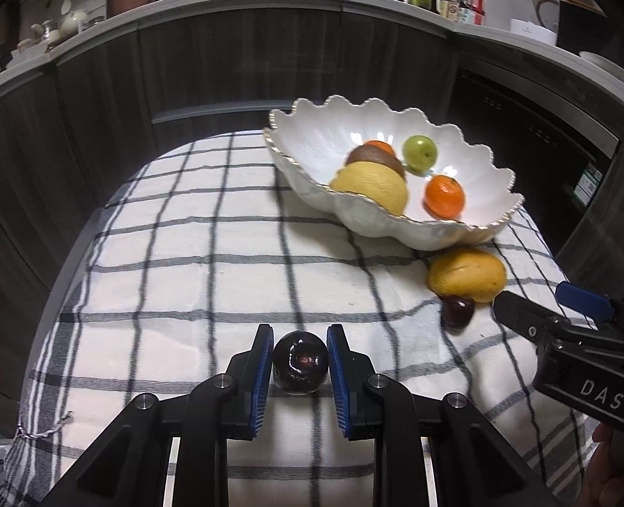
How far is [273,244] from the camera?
220 millimetres

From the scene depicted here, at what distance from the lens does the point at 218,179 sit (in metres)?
0.287

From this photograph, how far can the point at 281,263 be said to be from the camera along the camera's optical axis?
208mm

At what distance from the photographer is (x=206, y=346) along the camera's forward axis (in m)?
0.152

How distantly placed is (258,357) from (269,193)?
0.213 m

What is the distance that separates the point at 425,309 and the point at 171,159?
0.364 meters

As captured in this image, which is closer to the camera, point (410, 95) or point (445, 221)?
point (445, 221)

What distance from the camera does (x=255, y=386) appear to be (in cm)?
7.2

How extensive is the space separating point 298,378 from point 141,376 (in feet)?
0.362

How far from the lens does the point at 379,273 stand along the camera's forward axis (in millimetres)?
210

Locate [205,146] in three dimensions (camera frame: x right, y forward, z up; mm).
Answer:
(-158, 350, 163)

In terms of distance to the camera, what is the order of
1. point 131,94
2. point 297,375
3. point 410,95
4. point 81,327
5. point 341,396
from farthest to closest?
1. point 410,95
2. point 131,94
3. point 81,327
4. point 297,375
5. point 341,396

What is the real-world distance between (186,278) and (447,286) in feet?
0.662

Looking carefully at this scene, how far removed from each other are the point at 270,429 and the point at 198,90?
2.799 feet

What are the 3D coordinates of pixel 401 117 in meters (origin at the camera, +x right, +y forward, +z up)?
(0.137, 0.345, 0.206)

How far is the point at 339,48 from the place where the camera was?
23.73 inches

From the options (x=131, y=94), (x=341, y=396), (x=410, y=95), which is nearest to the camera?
(x=341, y=396)

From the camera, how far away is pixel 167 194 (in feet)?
0.856

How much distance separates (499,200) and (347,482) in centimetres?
28.9

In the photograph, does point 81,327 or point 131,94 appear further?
point 131,94

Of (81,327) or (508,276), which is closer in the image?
(81,327)

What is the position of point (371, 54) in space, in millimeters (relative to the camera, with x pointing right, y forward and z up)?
(187, 618, 609)

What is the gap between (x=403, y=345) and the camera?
0.545 feet
